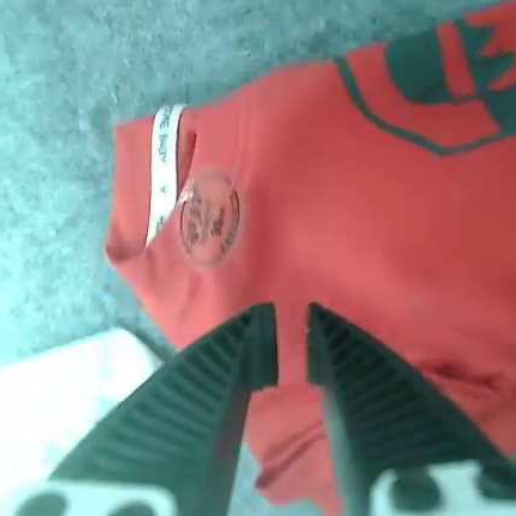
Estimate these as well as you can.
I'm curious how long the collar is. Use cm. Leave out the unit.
5.3
